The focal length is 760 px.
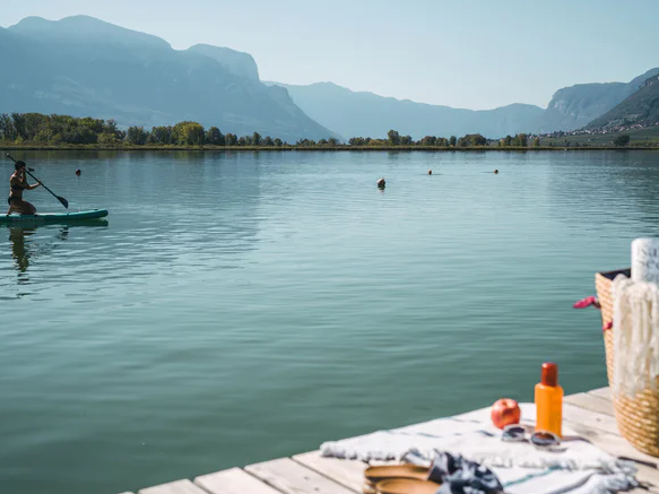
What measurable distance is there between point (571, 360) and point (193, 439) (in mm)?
6629

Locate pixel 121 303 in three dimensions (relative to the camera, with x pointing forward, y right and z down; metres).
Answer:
(17.48, -4.73, 1.28)

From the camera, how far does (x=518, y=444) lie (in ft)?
21.1

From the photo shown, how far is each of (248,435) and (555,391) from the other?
4.37 meters

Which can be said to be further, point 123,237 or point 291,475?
point 123,237

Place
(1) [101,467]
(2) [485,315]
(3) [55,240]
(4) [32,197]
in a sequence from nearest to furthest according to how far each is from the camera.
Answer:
(1) [101,467] < (2) [485,315] < (3) [55,240] < (4) [32,197]

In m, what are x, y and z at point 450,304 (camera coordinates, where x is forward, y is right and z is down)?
(17.09, 2.72, 1.29)

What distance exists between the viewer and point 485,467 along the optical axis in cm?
553

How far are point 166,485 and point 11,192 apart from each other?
30.9m

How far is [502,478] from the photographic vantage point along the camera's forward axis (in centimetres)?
578

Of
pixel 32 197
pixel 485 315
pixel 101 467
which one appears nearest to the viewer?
pixel 101 467

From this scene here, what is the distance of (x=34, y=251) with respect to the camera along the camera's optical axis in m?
27.5

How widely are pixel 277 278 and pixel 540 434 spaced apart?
14.7 meters

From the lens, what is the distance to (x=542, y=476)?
5.81 meters

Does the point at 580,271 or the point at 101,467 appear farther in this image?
the point at 580,271

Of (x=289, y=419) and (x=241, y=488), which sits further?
(x=289, y=419)

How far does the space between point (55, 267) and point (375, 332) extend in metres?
13.3

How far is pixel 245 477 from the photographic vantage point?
593 centimetres

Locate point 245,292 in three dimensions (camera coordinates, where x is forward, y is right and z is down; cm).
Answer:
(1868, -204, 110)

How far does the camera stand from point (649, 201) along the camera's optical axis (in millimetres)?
49441

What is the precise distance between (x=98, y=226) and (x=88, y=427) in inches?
1055

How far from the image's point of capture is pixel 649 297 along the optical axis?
588 centimetres

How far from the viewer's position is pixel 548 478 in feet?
18.9
